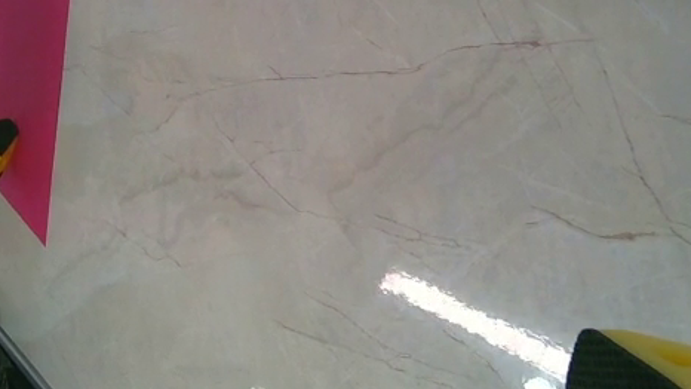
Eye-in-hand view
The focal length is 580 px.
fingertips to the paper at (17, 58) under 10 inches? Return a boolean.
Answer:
False
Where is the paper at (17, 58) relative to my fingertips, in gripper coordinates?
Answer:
Left 7.3 inches, down 2.2 inches and forward 12.7 inches
